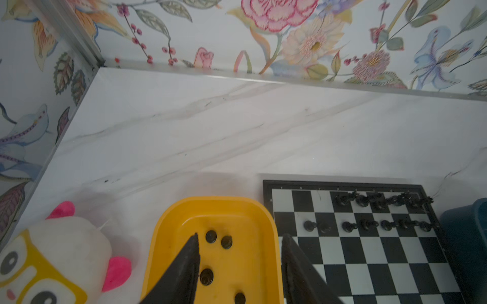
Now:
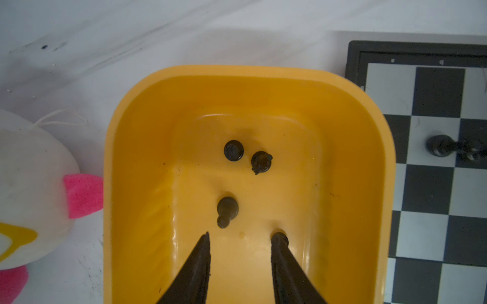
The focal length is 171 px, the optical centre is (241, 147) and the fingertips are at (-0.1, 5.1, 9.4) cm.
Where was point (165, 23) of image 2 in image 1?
[177, 169]
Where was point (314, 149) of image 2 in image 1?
[255, 232]
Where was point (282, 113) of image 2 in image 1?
[237, 213]
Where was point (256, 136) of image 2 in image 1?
[223, 227]
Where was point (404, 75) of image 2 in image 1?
[287, 193]
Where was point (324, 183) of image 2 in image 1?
[261, 253]
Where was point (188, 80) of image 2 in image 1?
[194, 202]
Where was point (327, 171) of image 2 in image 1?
[262, 245]
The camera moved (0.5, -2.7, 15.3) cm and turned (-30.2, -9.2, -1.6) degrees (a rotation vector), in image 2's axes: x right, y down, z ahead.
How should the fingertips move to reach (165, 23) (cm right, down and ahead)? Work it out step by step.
Same point in image 1: (177, 169)
Lens distortion: small, but non-square pixels can throw off triangulation
Estimated depth: about 15.9 cm
Right of the camera: about -7.0 cm
Down from the camera: about -10.8 cm
Offset = (right, down, depth) - fingertips = (-7.0, -10.8, 15.9) - (-0.1, 5.1, 9.4) = (-6.9, -15.9, 6.5) cm
Between the fingers? no
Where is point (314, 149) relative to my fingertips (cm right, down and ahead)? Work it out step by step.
Same point in image 1: (255, 232)
Lens distortion: small
Corrected for the turn = (255, 232) rotated by (30.2, 9.2, 1.6) degrees = (280, 137)
Shift in x = 280 - 314 = -34 px
Pixels from centre = 280 - 241 = 39 px
Depth = (focal length * move right - pixels from centre * move ahead) / shift = (171 * 0.5 - 39 * 15.3) / (-34) = (85.5 - 596.7) / (-34) = -511.2 / (-34) = 15.0 cm
Right of the camera = (x - centre x) * depth / focal length = (314 - 241) * 15.0 / 171 = 6.4 cm
Down from the camera = (y - centre y) * depth / focal length = (149 - 147) * 15.0 / 171 = 0.2 cm
Offset = (right, down, depth) - fingertips = (6.4, 0.2, 15.0) - (-0.1, 5.1, 9.4) = (6.5, -4.9, 5.6) cm
Between the fingers? no
